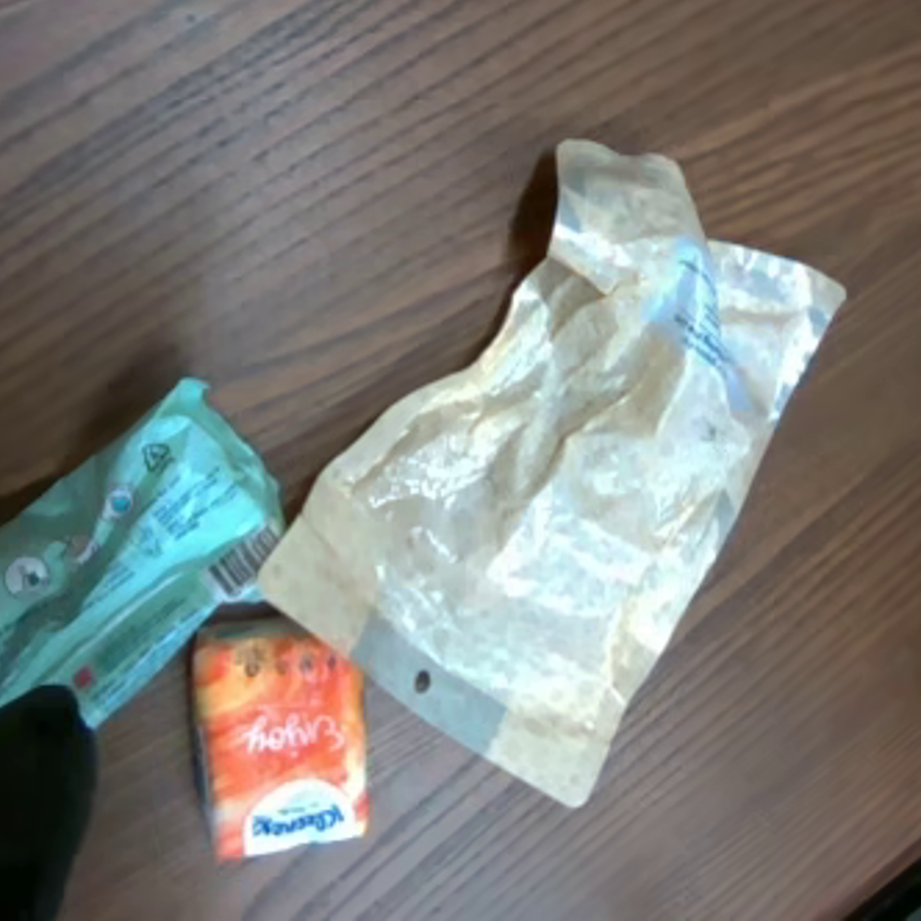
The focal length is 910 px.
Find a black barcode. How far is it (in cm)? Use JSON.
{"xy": [239, 564], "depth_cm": 28.0}
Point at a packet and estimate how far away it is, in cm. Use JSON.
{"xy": [492, 558], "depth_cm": 30.5}
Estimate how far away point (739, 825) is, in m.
0.403
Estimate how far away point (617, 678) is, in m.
0.347
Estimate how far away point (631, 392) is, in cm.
31.1
